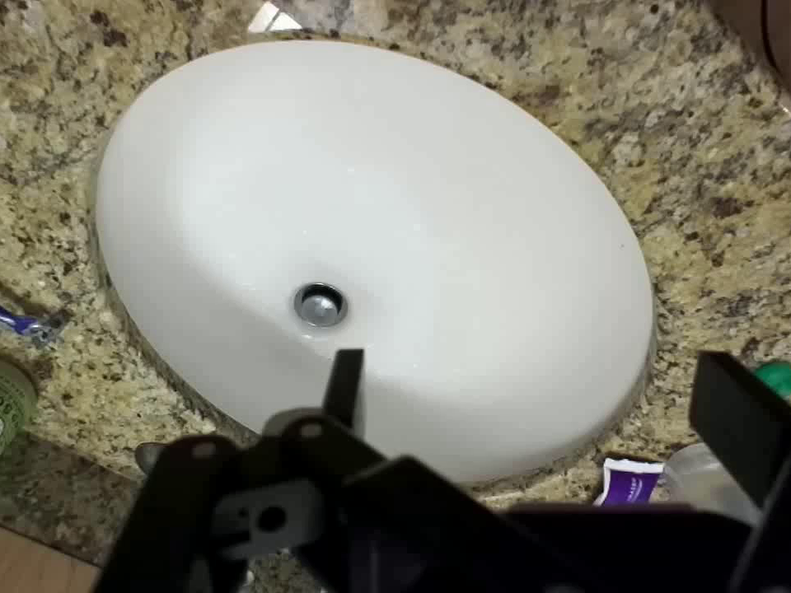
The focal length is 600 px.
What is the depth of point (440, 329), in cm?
47.9
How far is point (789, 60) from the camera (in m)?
1.133
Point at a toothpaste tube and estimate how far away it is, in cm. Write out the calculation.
Position in the image: (630, 476)
Opposite edges: (603, 481), (655, 486)
Size in the image = √((655 − 603)² + (486 − 481)²) = 52 px
Physical size ≈ 4.2 cm
Depth = focal length × physical size / size in the image = 600 × 4.2 / 52 = 48.5 cm
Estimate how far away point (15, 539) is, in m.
0.446
